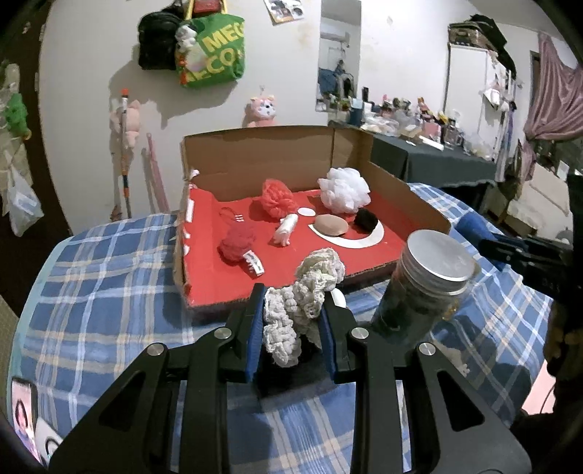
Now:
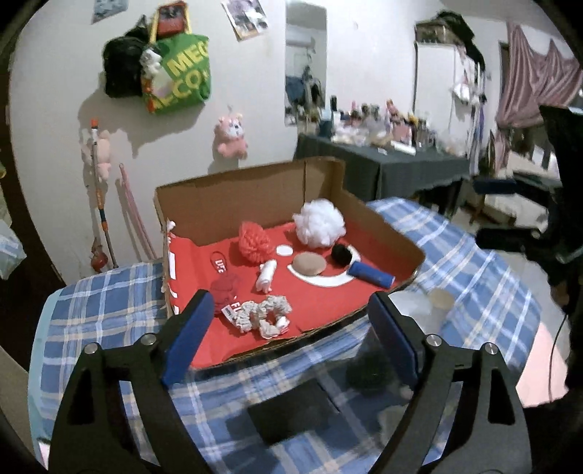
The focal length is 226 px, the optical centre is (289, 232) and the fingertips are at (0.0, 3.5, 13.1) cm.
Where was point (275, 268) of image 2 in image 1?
[296, 223]
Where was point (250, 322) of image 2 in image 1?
[264, 269]
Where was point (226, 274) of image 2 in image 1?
[245, 224]
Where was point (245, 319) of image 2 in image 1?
[259, 266]
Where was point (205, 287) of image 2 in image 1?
[222, 236]
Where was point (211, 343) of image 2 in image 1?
[219, 286]
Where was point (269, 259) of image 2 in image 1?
[291, 213]
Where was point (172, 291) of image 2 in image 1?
[186, 232]
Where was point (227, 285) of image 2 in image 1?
[245, 231]
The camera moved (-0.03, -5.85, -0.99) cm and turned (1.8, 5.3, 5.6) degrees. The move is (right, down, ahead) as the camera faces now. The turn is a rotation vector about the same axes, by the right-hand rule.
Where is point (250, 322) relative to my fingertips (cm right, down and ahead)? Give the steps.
Match in image 1: (264, 269)
Lens distortion: too large to triangulate
Depth ≈ 26.5 cm
Right of the camera ≈ -4.9 cm
Down from the camera ≈ 11.2 cm
From the fingertips = (right, down, depth) - fingertips = (-4.9, 11.2, 26.5) - (0.0, 3.5, 13.1) = (-4.9, 7.7, 13.4) cm
Between the fingers? no
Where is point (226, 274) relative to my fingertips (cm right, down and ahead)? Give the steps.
Match in image 1: (245, 224)
Lens distortion: too large to triangulate
Depth ≈ 32.0 cm
Right of the camera ≈ -9.4 cm
Down from the camera ≈ 6.2 cm
From the fingertips = (right, down, depth) - fingertips = (-9.4, 6.2, 32.0) - (0.0, 3.5, 13.1) = (-9.4, 2.7, 18.9) cm
Between the fingers? no
